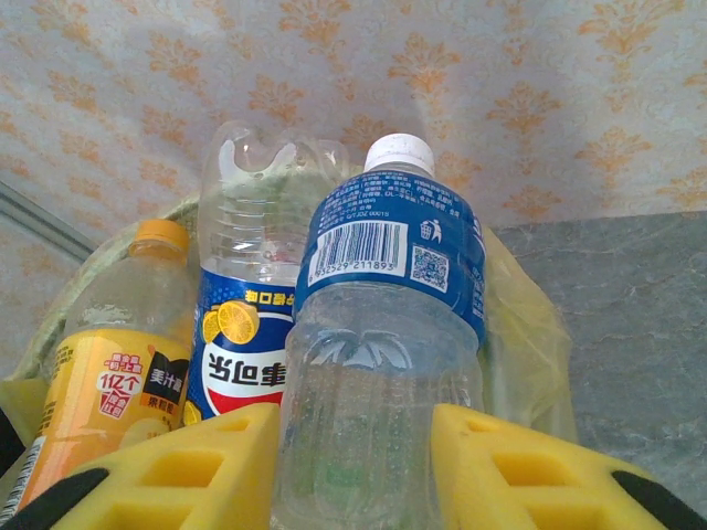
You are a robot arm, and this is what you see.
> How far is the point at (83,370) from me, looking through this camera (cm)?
18.3 cm.
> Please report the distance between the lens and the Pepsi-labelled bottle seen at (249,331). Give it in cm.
17.5 cm.
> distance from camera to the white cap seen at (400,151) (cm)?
17.1 cm.
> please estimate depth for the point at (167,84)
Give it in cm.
41.0 cm.
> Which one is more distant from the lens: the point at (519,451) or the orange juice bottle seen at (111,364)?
The orange juice bottle seen at (111,364).
